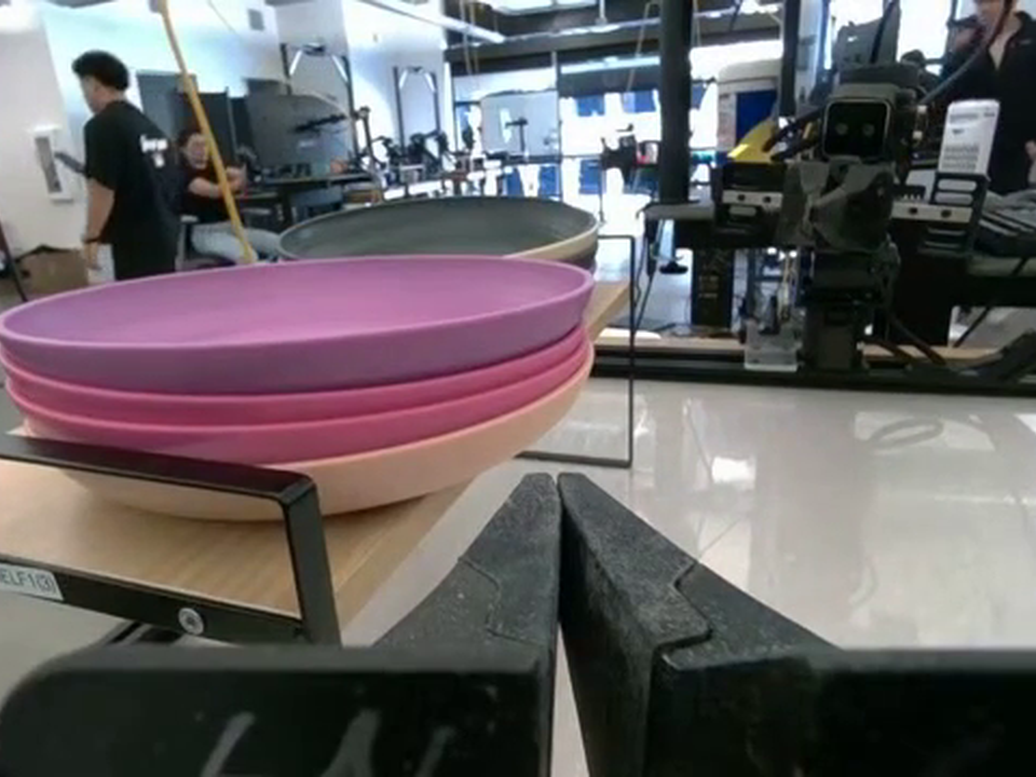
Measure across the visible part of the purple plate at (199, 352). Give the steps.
Actual span ≈ 16.0 cm
Edges: (0, 347), (583, 308)
Span in the image = √((583 - 0)² + (347 - 308)²) = 584 px
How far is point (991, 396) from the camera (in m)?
0.644
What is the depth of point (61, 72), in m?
5.163
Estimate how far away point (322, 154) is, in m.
4.524
